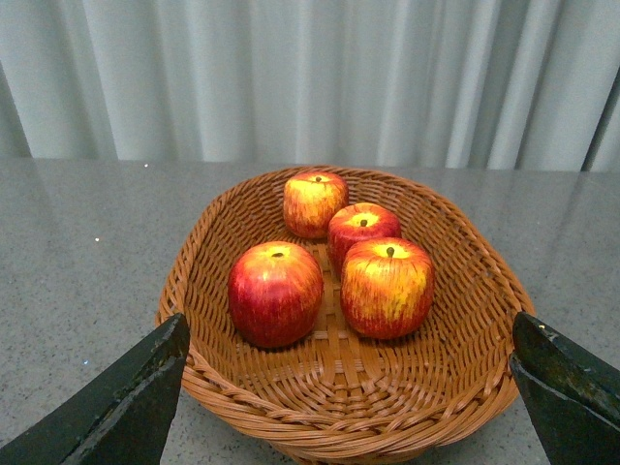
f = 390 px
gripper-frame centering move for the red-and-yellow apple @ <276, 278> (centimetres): 3.1 left / 8.2 down
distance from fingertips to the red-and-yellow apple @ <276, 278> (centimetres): 15.8
